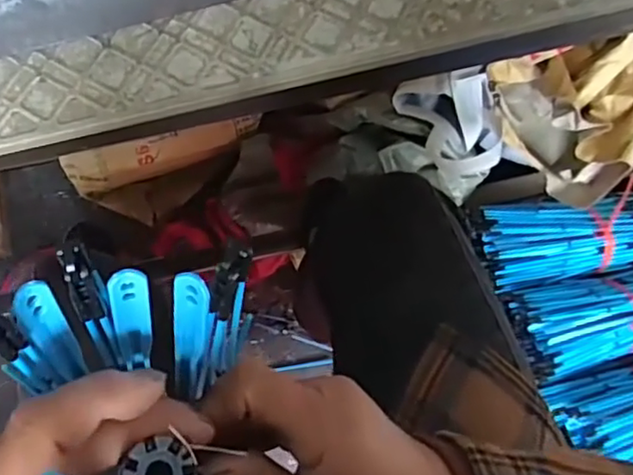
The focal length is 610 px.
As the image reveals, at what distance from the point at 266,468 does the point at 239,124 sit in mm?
788

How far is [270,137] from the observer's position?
0.96 meters

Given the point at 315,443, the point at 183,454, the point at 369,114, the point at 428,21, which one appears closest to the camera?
the point at 183,454

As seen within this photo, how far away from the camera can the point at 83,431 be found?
175 millimetres

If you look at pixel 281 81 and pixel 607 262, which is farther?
pixel 607 262

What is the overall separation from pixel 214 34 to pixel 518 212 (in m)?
0.69

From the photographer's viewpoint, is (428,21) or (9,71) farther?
(428,21)

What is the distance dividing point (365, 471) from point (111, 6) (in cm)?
23.3

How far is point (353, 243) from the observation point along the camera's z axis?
537mm

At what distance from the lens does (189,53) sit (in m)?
0.29

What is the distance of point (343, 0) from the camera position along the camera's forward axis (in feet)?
1.01

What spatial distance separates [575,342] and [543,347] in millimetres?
42

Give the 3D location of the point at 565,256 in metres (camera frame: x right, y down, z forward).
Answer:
(0.329, 0.019, 0.914)

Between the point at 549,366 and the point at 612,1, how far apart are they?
0.62 metres

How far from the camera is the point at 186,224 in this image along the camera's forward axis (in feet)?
3.35

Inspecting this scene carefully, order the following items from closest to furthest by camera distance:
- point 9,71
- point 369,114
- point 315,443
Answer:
point 315,443 → point 9,71 → point 369,114

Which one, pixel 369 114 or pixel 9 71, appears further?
pixel 369 114

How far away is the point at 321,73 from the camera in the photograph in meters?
0.30

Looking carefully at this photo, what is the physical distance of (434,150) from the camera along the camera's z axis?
0.87 meters

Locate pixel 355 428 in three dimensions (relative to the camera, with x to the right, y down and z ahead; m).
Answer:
(0.012, 0.069, 0.241)

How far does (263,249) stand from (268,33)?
717 millimetres

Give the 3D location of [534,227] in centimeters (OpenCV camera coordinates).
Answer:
(28.7, -1.9, 90.0)

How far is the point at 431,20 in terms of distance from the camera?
0.31 m
